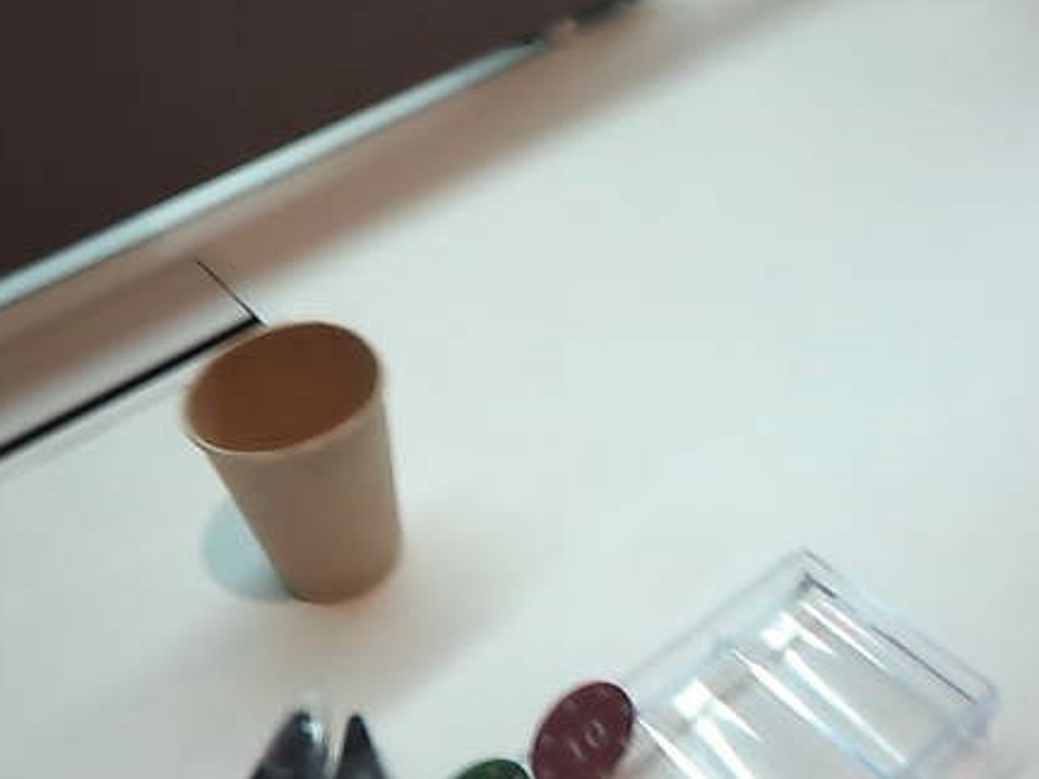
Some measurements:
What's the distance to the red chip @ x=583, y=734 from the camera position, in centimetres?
33.3 cm
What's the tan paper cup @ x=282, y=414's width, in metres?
0.063 m
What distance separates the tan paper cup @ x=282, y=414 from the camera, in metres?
0.426 m
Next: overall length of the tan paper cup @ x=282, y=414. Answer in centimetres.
10.3 cm
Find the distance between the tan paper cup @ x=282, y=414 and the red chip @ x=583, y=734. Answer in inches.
6.5 in
